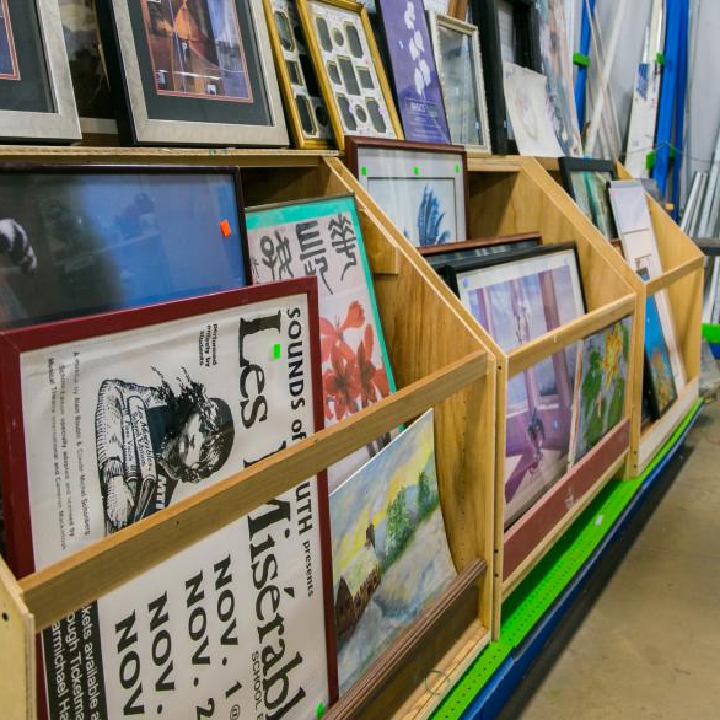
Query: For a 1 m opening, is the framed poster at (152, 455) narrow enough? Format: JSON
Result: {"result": true}
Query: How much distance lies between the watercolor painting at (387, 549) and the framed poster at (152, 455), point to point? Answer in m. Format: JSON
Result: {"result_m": 0.69}
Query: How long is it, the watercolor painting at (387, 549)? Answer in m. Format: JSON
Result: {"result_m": 0.56}
